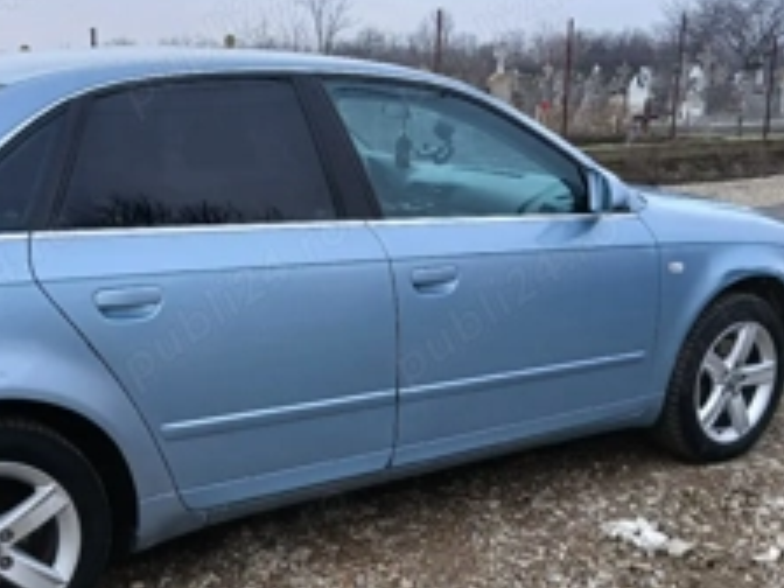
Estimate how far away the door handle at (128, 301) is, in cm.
242.5
